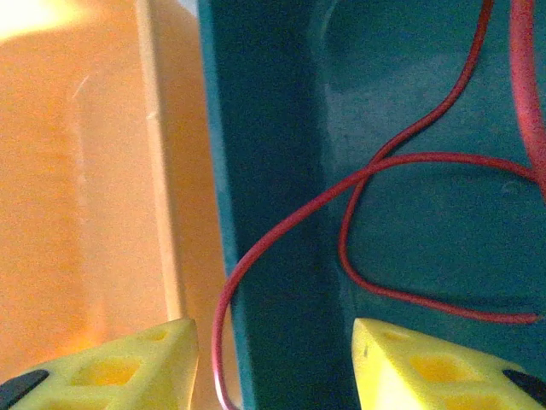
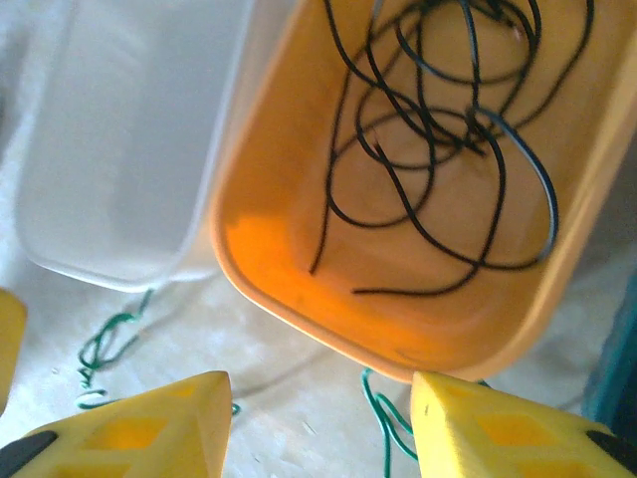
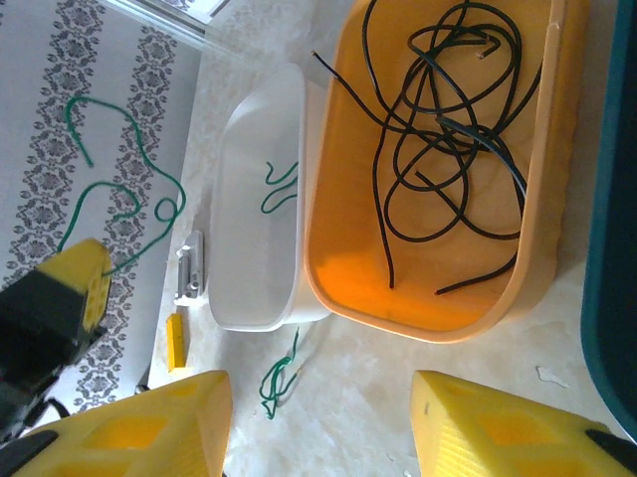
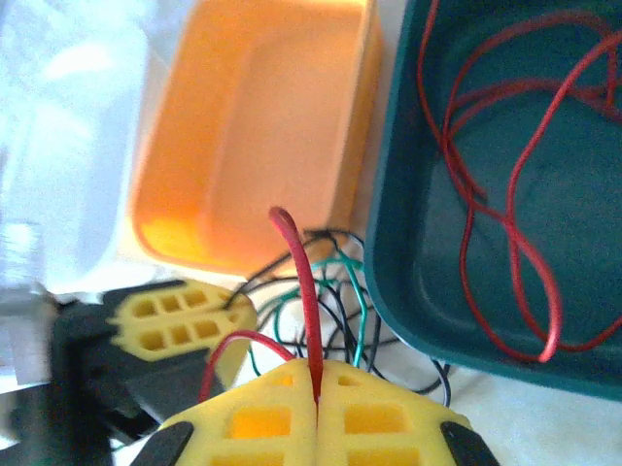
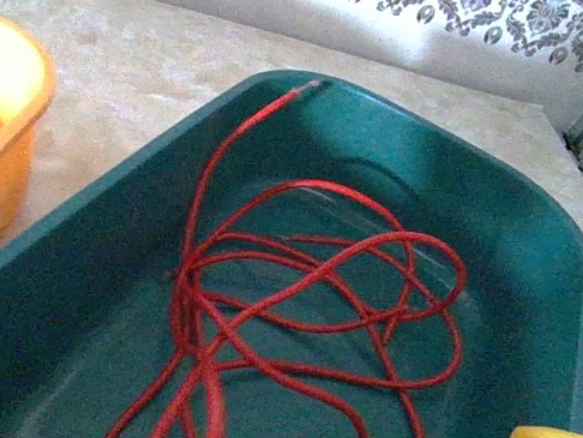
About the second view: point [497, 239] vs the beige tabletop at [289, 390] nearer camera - Point [497, 239]
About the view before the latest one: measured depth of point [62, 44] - 52.1 cm
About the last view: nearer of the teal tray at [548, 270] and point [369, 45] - The teal tray at [548, 270]
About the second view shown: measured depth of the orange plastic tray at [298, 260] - 24.7 cm
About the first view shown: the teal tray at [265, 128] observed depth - 12.1 cm
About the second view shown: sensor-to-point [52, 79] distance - 27.4 cm
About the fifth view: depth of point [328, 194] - 30.0 cm
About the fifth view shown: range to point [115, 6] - 39.7 cm
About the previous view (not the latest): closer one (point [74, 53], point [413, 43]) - Point [413, 43]
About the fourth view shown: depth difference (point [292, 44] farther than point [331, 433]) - 27.8 cm
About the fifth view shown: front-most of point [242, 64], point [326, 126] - Point [326, 126]
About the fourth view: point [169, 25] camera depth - 42.9 cm
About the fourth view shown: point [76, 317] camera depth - 16.3 cm
